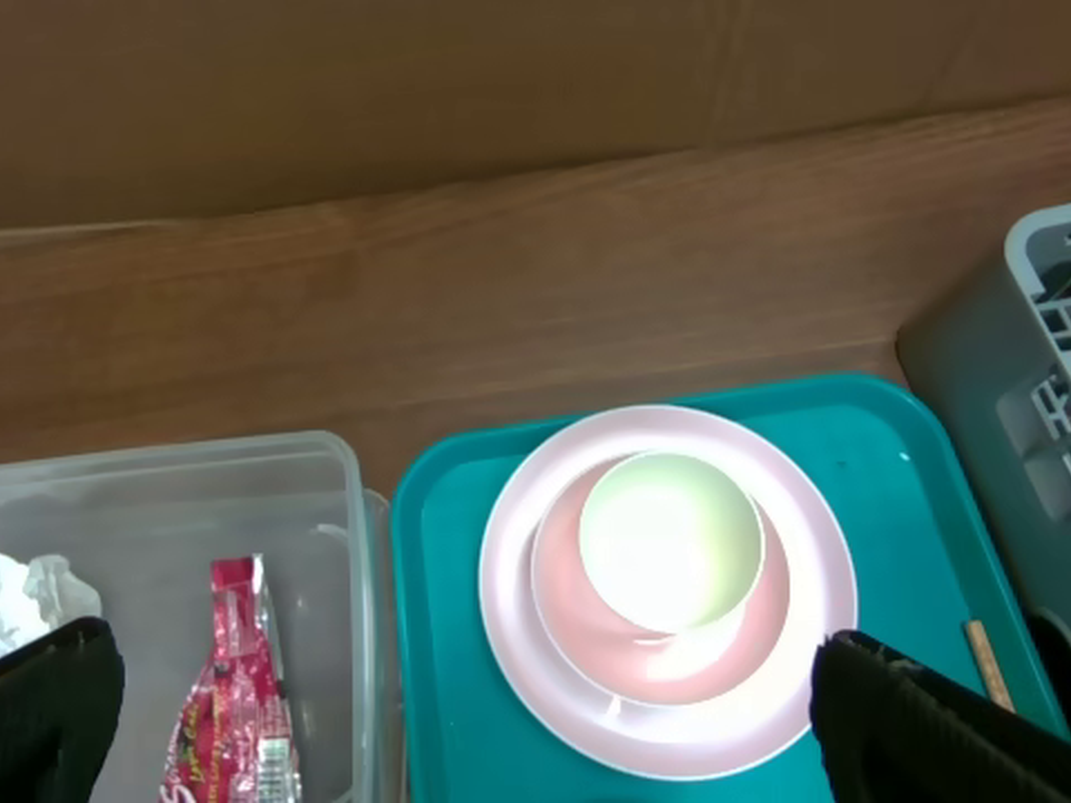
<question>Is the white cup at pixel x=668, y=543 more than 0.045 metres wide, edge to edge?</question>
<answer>Yes.</answer>
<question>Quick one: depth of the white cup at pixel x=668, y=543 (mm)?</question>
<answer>Around 299 millimetres.</answer>
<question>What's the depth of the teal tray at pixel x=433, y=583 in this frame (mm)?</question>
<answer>Around 397 millimetres.</answer>
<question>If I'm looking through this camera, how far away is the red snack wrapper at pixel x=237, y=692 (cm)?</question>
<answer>Around 36.5 centimetres.</answer>
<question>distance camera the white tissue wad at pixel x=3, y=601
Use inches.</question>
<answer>Around 14.3 inches.</answer>
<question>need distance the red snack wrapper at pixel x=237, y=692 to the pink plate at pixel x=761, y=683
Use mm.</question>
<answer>Around 258 millimetres.</answer>
